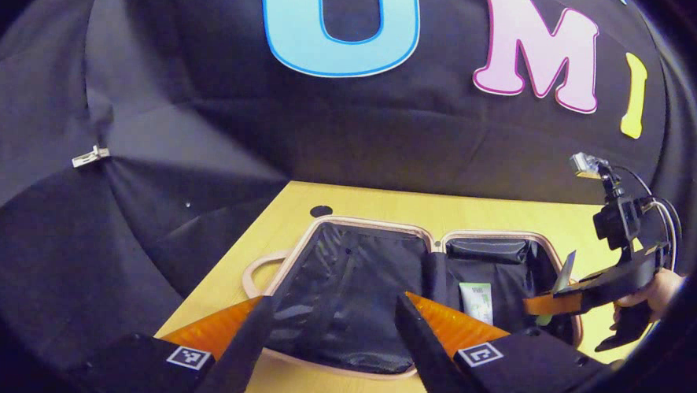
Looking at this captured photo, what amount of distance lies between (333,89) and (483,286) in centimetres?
51.5

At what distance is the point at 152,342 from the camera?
0.202ft

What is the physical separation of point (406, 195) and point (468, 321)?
56.8 cm

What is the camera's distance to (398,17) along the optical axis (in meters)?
0.35

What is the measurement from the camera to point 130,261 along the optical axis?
42.9cm

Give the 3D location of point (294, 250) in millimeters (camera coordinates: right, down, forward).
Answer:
(-93, 107, 424)

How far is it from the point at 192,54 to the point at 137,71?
14.7 centimetres

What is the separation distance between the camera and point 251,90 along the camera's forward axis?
0.49 meters

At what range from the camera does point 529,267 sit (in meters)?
0.39

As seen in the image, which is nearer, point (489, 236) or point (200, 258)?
point (489, 236)

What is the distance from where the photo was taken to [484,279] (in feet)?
1.28

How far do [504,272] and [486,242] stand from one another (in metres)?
0.08

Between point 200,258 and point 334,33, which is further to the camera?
point 200,258

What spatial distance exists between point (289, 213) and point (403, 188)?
29.9 centimetres

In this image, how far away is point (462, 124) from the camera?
0.48 m

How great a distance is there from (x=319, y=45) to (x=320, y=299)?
0.51 m

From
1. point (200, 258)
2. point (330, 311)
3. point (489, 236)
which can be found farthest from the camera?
point (200, 258)

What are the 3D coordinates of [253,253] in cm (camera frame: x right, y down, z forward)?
(-18.7, 13.2, 46.6)

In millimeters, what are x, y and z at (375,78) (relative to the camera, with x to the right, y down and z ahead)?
(57, -262, 444)

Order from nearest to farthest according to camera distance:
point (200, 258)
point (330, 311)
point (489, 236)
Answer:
1. point (330, 311)
2. point (489, 236)
3. point (200, 258)

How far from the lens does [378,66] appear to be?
1.387 feet

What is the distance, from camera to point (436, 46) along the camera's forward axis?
38.2 cm

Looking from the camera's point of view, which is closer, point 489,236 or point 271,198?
point 489,236
